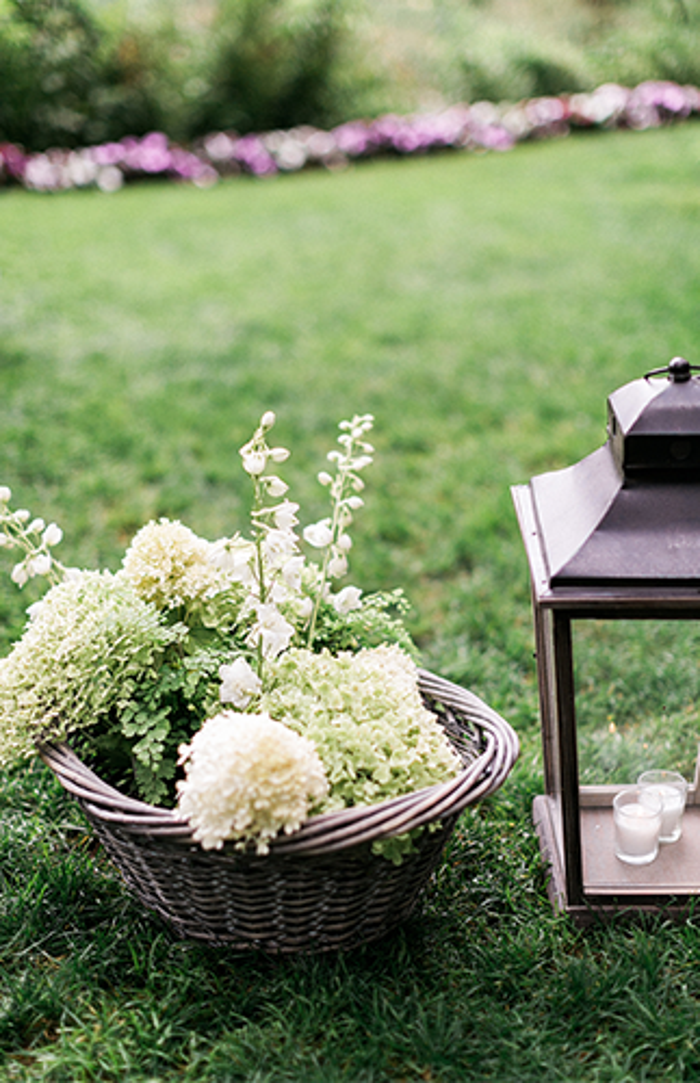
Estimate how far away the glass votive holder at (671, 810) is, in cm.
219.9
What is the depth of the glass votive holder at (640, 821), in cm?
212.3
